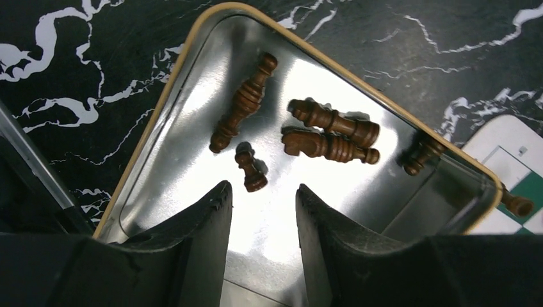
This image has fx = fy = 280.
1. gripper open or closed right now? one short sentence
The gripper is open, with a gap between its two fingers.
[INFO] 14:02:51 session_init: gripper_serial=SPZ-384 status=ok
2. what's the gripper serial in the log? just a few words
Gripper serial SPZ-384
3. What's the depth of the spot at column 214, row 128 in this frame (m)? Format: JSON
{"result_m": 0.183}
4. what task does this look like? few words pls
Moving chess pieces to or from a metal container
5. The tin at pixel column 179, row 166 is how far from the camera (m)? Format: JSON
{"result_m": 0.192}
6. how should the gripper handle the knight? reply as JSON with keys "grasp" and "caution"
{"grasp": "close across the narrow body, fingers on either side", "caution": "avoid knocking the piece lying right beside it"}
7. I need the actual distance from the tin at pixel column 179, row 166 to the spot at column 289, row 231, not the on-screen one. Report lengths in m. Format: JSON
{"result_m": 0.098}
